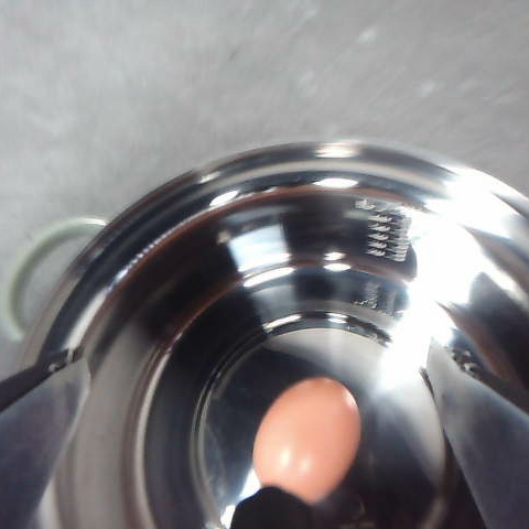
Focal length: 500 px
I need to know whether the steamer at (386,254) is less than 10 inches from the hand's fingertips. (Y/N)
Y

